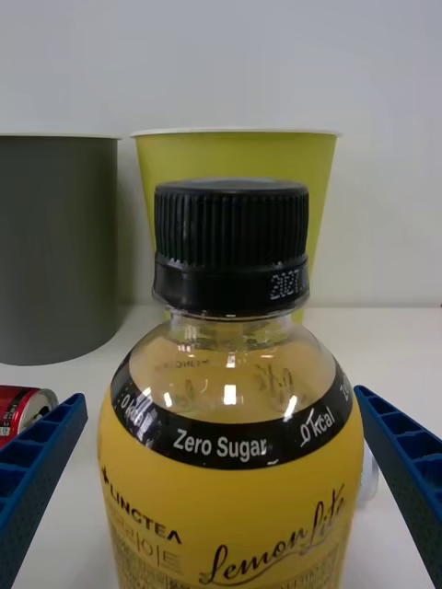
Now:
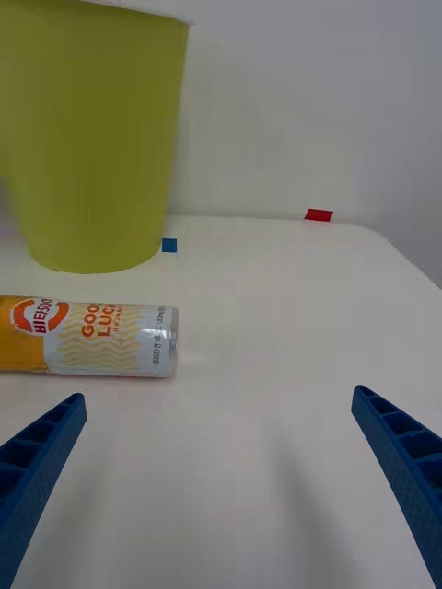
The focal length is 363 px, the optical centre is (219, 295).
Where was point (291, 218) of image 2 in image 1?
[426, 306]
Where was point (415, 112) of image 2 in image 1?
out of view
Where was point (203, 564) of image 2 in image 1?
out of view
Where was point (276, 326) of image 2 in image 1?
out of view
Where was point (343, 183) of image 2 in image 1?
out of view
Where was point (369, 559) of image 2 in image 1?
out of view
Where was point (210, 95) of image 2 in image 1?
[340, 193]
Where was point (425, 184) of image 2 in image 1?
out of view
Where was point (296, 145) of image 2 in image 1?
[430, 232]
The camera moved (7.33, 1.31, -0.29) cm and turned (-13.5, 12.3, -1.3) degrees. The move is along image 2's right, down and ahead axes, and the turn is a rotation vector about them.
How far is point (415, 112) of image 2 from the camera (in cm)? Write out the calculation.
In image 1: out of view, so can't triangulate
Estimated depth ≈ 50.1 cm
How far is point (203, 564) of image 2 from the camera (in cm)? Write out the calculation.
In image 1: out of view, so can't triangulate
Estimated depth ≈ 18.1 cm
